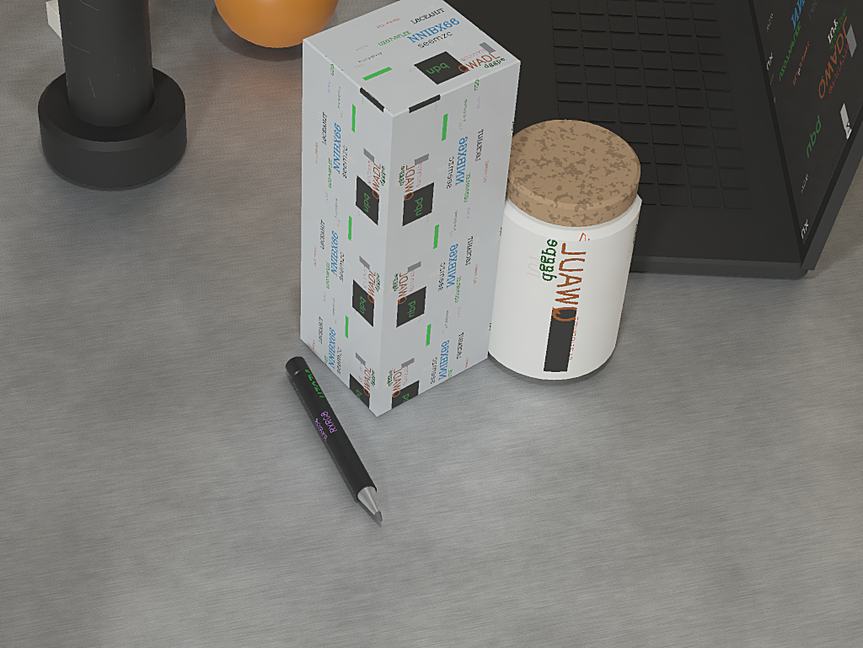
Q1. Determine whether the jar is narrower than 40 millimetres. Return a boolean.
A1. false

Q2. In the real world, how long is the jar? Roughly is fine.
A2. about 139 millimetres

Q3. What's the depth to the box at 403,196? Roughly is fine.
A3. about 857 millimetres

